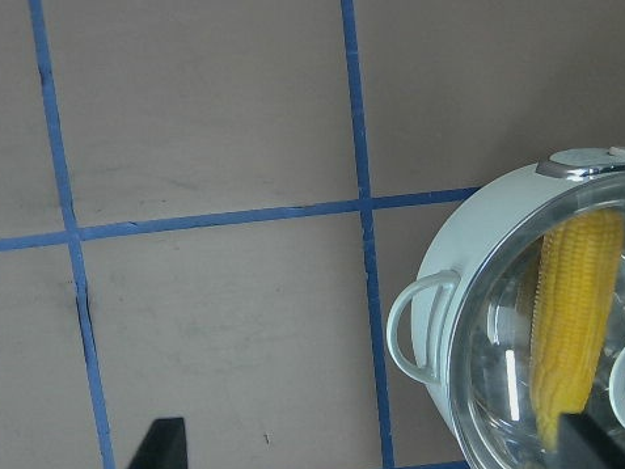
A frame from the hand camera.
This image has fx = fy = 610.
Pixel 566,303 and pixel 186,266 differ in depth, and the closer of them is pixel 566,303.
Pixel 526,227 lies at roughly 36.5 centimeters from the camera.
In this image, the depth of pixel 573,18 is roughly 46.8 centimeters.
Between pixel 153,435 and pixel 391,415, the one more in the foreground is pixel 153,435.
